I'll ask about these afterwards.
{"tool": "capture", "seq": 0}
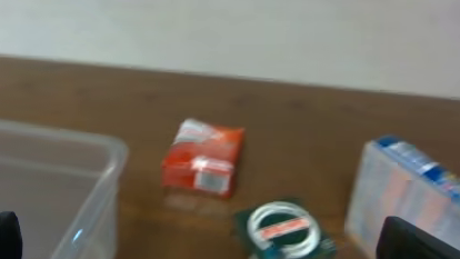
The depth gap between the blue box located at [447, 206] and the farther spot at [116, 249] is 5.1 centimeters.
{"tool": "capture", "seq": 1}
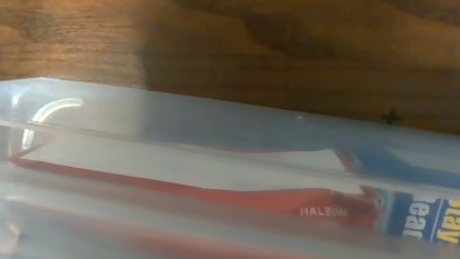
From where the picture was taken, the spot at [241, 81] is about 12.2 centimeters away.
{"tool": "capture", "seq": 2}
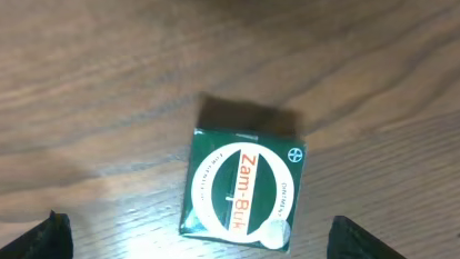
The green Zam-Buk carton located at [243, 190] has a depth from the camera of 20.2 centimeters.
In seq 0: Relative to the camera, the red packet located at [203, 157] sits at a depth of 36.0 centimeters.
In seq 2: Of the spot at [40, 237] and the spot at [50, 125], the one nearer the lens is the spot at [40, 237].
